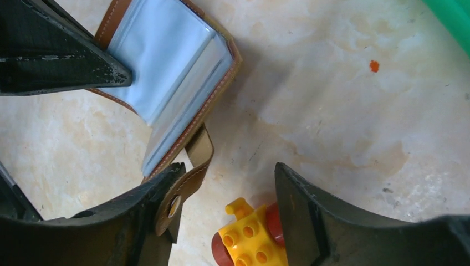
how far do I still have to push forward to be even with the card holder at x=193, y=141
(Unit: centimetres)
1.1 centimetres
does the gripper need to shift right to line up with the card holder at x=193, y=141
Answer yes or no.
no
